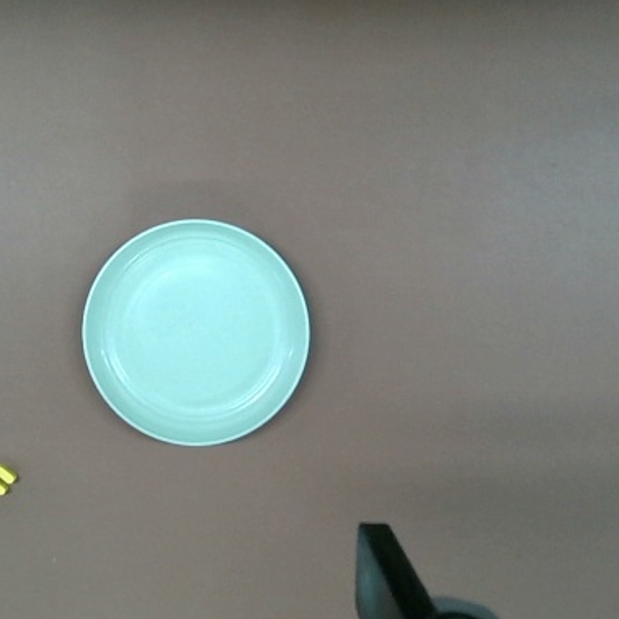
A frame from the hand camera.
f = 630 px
The forward offset of the green plate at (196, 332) from the gripper's fingertips along the gripper's axis is 41.2 cm.
